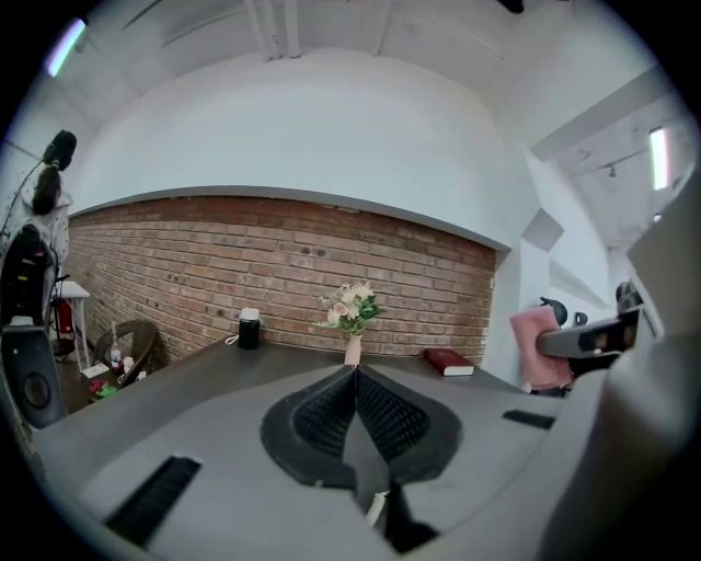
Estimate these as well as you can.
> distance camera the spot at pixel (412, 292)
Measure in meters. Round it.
0.81 meters
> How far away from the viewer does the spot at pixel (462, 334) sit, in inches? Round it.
33 inches
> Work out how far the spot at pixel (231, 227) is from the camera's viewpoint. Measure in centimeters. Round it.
71 centimeters
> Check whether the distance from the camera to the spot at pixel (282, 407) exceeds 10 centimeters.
no
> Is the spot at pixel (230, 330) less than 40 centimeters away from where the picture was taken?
no
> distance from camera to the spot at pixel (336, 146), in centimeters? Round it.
64 centimeters
